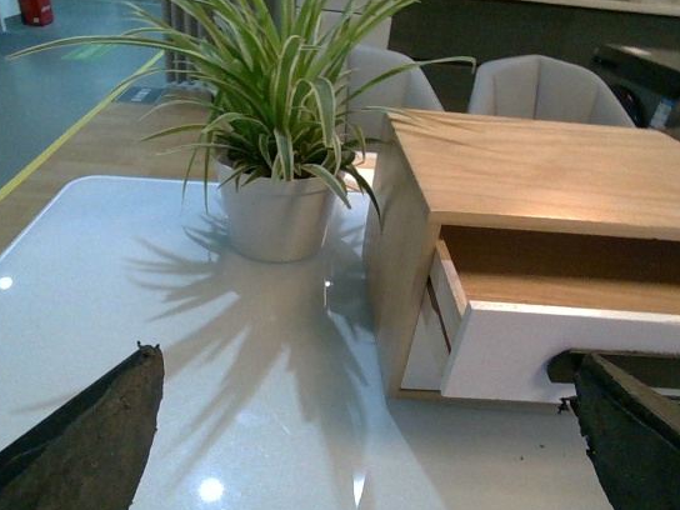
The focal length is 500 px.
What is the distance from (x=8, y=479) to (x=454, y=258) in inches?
17.20

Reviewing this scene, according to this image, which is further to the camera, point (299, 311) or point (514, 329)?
point (299, 311)

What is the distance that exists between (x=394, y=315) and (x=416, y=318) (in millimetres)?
46

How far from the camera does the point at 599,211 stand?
40.5 cm

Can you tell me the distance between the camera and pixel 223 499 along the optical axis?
389mm

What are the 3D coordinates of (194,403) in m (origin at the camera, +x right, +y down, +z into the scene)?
(-0.138, 0.140, 0.465)

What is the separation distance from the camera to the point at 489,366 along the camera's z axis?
0.326 meters

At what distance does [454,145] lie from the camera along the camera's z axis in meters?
0.505

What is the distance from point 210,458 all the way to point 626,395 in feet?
1.306

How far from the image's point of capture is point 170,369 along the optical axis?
1.634ft

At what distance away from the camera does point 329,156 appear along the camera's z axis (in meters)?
0.584

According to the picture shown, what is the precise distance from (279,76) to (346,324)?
0.941 ft

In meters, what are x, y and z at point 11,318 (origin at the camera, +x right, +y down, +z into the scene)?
(-0.362, 0.070, 0.532)

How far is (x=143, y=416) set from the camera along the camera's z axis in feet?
0.289

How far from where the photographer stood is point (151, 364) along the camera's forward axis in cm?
9.2

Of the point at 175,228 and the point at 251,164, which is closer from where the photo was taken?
the point at 251,164

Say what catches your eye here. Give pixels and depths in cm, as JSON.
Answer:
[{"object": "drawer", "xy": [546, 344], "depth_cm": 31.6}]

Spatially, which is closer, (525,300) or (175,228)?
(525,300)
